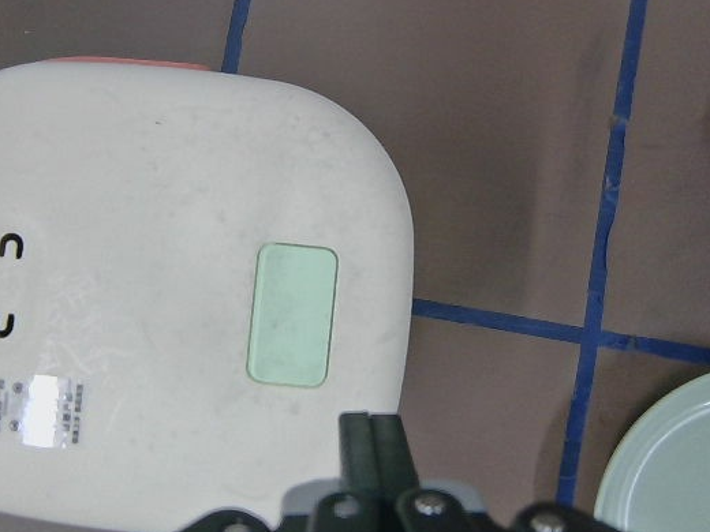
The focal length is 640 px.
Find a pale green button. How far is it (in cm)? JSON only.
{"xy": [291, 314], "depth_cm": 20.3}
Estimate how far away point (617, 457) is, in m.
0.357
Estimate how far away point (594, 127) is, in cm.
38.9
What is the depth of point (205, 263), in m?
0.205
